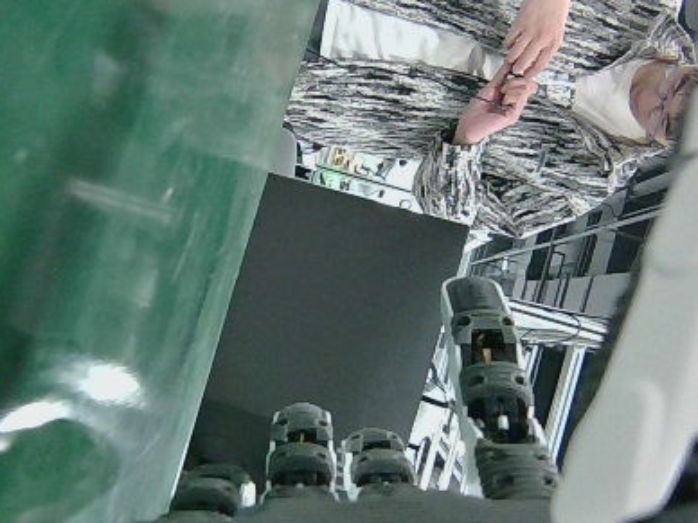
Who is nearer to the camera, the surface at (673,227) or the surface at (200,47)?
Answer: The surface at (673,227).
What's the camera's distance to the surface at (6,399) (centimetres)?
Answer: 11.8 cm.
How far off is the surface at (155,13) from whoever took this picture (centimetres)?
Answer: 13.3 cm.
please estimate depth for the surface at (524,218)
Answer in centimetres.
Answer: 148.5 cm.
Find the distance between the surface at (146,182) and the camera. Answer in centimetres.
Answer: 15.9 cm.
distance from the surface at (200,47) to the surface at (155,13) (centimetres)?
Answer: 3.7 cm.
Find the distance between the surface at (33,2) and the camera. Answer in centimetres.
Answer: 9.1 cm.
